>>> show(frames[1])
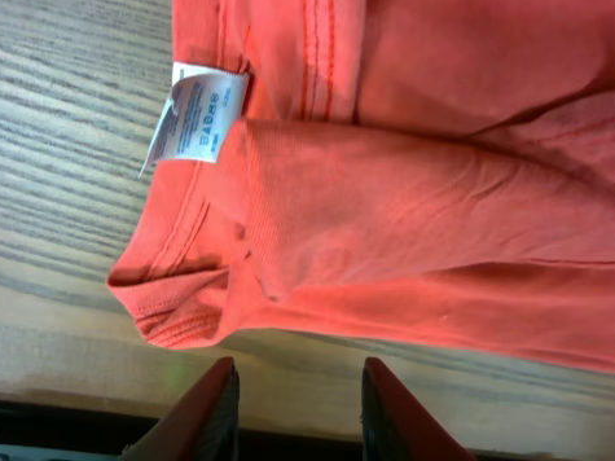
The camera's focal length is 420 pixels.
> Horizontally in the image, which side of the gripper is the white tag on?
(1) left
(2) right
(1) left
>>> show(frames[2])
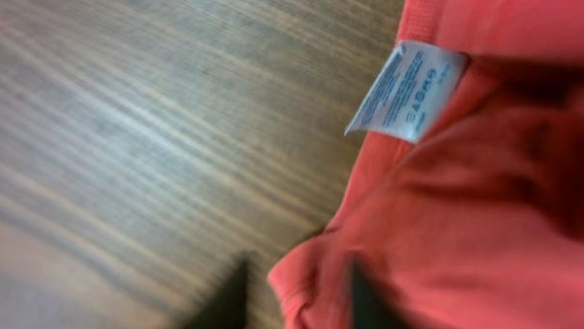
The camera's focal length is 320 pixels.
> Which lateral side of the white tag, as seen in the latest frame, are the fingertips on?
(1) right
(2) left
(2) left
